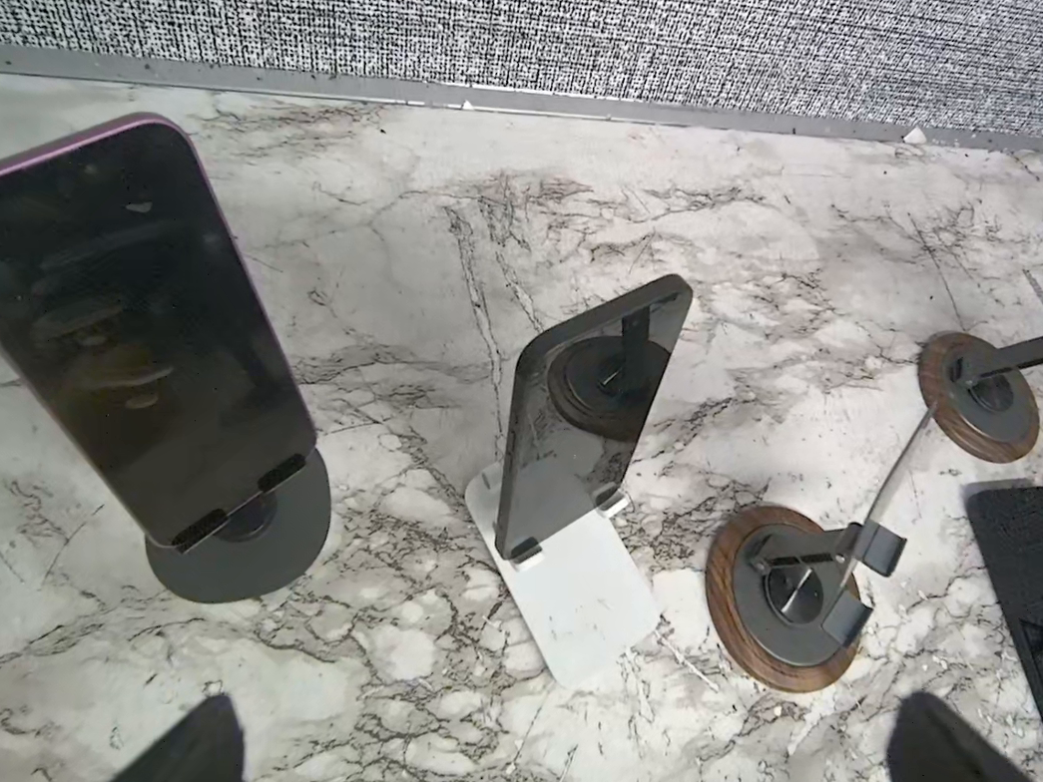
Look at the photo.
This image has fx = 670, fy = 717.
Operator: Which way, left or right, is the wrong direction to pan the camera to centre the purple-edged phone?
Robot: Right
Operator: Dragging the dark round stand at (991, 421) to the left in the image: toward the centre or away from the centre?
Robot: Toward the centre
